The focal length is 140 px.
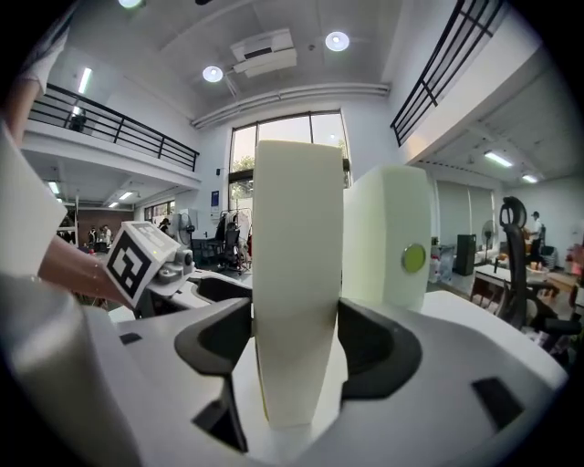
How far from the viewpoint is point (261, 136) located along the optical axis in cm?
363.6

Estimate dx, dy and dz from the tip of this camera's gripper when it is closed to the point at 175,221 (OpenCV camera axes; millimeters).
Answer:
(-3524, -318, 3327)

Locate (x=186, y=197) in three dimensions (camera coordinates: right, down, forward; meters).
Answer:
(-3.508, -1.085, 3.856)

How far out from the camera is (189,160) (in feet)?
11.385

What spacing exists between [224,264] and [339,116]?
4951 mm

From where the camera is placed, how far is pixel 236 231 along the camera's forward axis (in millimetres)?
2673

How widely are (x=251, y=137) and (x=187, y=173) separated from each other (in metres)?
2.213

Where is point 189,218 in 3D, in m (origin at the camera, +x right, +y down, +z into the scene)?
(-2.916, -0.327, 3.369)

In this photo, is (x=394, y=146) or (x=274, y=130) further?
(x=274, y=130)

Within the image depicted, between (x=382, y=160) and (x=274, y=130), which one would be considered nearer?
(x=382, y=160)

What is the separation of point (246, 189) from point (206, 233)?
1761 millimetres

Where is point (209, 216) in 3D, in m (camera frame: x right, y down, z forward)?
(-2.408, -0.389, 3.651)

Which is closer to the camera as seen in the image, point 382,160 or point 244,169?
point 382,160

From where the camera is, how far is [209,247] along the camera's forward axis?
11.485 ft

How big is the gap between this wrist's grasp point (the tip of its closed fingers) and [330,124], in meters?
4.484

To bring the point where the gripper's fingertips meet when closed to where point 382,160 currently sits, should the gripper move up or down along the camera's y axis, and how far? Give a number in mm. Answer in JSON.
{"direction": "up", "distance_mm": 1705}

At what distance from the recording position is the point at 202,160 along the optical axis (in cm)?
370.7

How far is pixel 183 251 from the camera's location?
15.6cm

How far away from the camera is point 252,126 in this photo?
3672 mm

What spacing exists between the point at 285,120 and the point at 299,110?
0.529m

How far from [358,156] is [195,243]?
16.270 feet

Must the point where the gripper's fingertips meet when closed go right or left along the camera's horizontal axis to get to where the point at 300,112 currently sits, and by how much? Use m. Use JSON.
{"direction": "right", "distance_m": 0.275}

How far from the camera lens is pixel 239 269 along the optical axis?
9.398 feet

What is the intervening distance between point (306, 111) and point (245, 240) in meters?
4.058

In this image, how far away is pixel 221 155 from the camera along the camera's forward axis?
3578 millimetres
